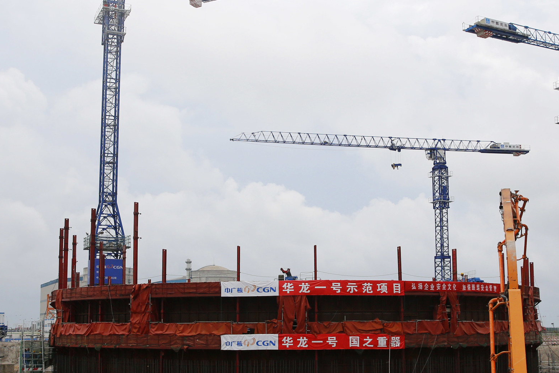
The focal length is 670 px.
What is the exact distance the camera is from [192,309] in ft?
122

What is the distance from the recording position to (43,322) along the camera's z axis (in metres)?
59.3

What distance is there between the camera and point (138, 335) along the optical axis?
119 feet

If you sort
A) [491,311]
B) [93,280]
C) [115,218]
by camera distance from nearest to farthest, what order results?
1. [491,311]
2. [93,280]
3. [115,218]

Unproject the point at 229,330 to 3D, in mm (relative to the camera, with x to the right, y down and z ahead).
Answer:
(-2612, 7565, 34487)

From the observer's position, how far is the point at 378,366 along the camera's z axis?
34766mm

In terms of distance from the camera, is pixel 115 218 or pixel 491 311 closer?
pixel 491 311

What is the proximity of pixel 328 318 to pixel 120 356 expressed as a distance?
40.1ft

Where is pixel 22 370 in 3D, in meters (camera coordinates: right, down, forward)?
(-18.77, 13.46, 48.13)

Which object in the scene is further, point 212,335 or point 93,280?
point 93,280

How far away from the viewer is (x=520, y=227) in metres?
16.7

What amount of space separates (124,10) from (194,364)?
45.8 meters

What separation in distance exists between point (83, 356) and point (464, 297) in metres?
23.2

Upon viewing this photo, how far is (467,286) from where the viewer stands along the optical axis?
124 ft

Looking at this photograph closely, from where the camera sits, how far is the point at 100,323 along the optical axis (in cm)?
3853

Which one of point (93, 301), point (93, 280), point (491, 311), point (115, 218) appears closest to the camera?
point (491, 311)

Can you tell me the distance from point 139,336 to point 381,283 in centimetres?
1356

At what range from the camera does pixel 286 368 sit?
34422mm

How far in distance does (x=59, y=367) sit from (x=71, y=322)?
3510 millimetres

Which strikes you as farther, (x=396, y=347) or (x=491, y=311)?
(x=396, y=347)

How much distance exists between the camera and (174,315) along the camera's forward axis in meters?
37.4

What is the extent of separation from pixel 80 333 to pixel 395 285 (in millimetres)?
18652

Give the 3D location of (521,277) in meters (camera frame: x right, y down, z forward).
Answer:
(15.21, 5.79, 41.70)
